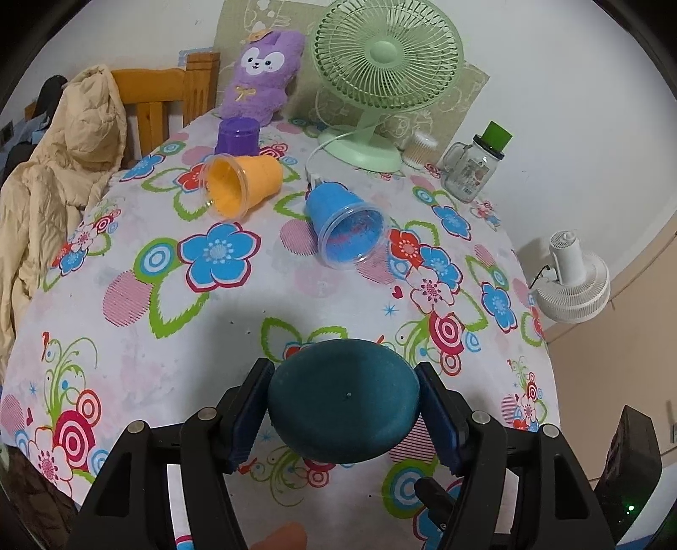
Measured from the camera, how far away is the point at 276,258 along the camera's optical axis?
0.260 m

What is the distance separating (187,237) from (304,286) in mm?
140

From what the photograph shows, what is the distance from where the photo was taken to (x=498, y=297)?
0.348 m

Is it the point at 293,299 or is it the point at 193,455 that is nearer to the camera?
the point at 193,455

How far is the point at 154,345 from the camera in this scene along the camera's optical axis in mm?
174

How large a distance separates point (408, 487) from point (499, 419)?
0.455 ft

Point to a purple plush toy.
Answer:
(262,76)

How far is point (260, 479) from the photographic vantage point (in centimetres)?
14.9

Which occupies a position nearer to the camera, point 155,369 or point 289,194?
point 155,369

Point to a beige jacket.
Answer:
(59, 169)

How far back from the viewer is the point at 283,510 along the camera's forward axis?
139mm

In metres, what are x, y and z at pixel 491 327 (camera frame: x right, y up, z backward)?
(0.200, -0.043, -0.305)

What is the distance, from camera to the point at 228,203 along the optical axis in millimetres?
274

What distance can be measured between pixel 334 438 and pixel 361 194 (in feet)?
1.173

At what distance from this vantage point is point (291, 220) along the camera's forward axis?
29.5 cm

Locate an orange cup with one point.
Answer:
(241, 186)

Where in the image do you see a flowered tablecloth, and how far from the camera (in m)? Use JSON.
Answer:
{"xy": [212, 305], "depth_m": 0.211}

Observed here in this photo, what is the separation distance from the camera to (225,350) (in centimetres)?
19.4

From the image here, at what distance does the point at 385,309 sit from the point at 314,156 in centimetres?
30.1

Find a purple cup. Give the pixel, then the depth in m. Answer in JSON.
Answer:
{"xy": [238, 136], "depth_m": 0.250}

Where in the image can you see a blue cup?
(345,229)

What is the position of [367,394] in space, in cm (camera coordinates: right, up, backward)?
(0.9, -3.3, -8.1)

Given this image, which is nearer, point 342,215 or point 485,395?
point 342,215
